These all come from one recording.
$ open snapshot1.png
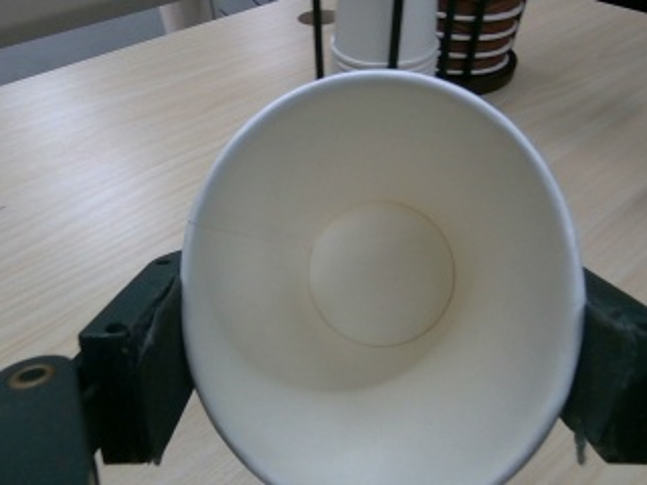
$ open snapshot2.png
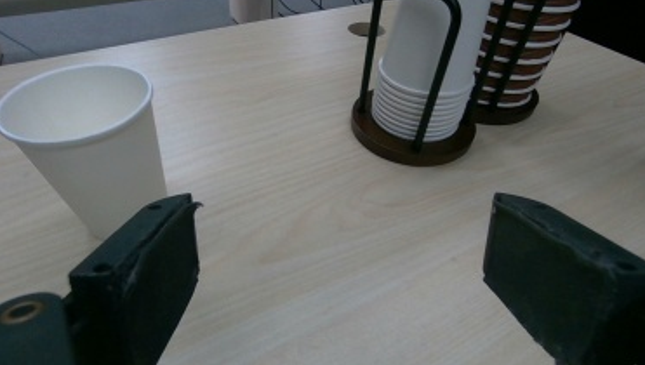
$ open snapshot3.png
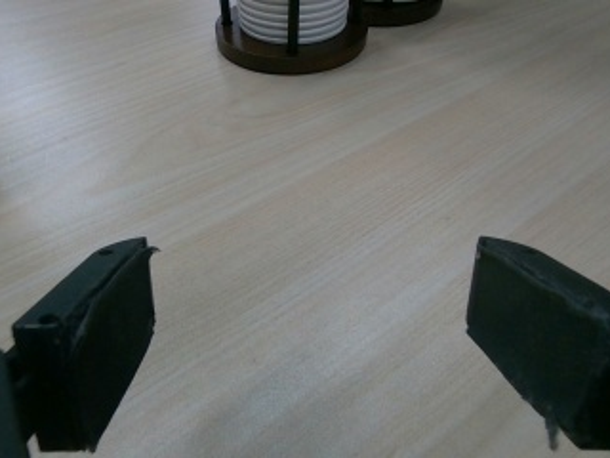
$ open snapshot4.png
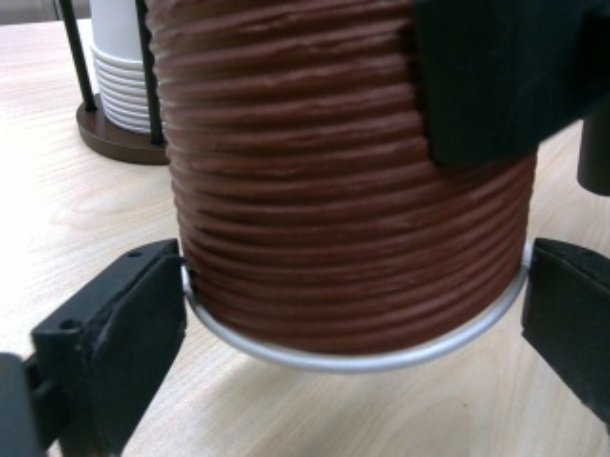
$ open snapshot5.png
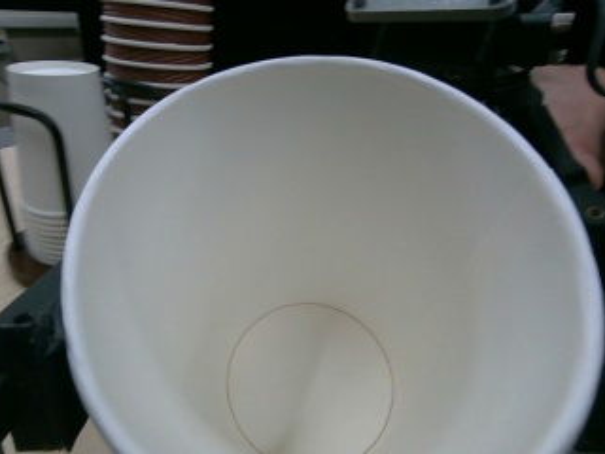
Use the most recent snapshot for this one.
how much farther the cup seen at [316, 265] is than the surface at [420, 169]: 3.9 centimeters
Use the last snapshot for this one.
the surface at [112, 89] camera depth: 29.0 centimeters
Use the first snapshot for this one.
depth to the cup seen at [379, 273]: 12.0 centimeters
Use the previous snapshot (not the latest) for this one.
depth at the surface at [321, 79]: 5.5 centimeters
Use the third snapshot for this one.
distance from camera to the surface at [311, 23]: 25.5 centimeters
